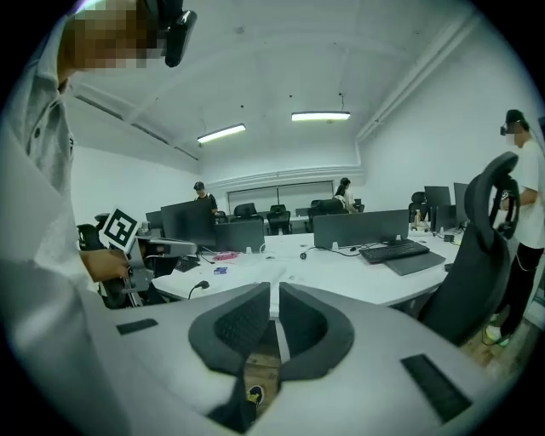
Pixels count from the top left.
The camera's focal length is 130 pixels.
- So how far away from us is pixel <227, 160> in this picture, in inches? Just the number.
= 147.3
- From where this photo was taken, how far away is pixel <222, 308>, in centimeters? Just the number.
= 6.2
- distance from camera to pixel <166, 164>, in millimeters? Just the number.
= 2769
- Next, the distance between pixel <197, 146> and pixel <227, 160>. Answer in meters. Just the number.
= 1.199
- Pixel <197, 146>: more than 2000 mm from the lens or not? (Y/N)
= Y
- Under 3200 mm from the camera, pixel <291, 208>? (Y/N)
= N
